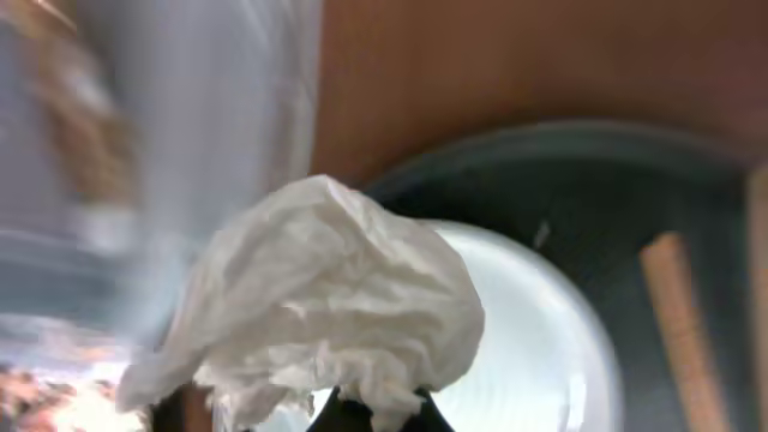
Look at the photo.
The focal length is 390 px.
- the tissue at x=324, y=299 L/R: left
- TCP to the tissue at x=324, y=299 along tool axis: 0.011 m
